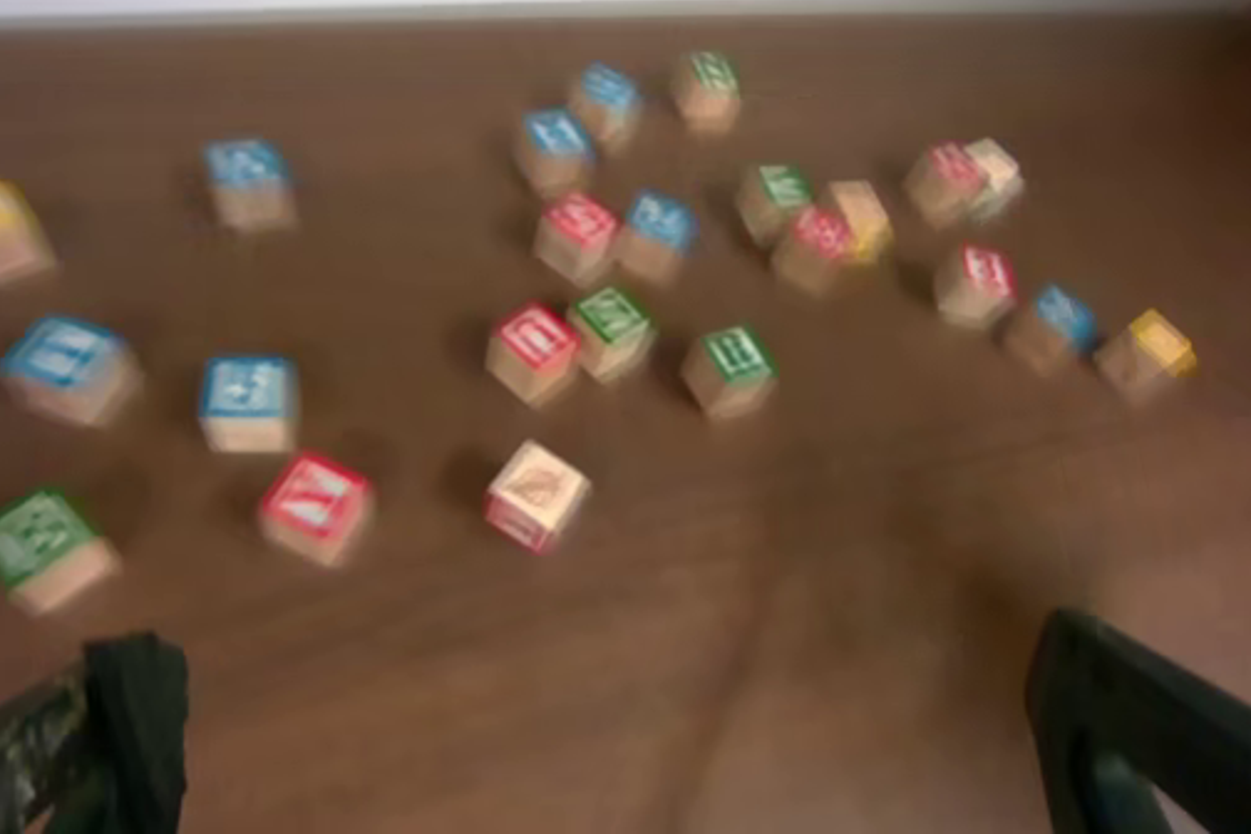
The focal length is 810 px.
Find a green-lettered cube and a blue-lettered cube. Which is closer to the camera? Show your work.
Green-lettered cube: pixel (611, 323), depth: about 39.6 cm
Blue-lettered cube: pixel (251, 388), depth: about 33.9 cm
Comparison: 33.9 < 39.6
Closer: blue-lettered cube
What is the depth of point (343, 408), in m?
0.38
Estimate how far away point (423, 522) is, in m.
0.35
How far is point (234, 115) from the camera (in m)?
0.46
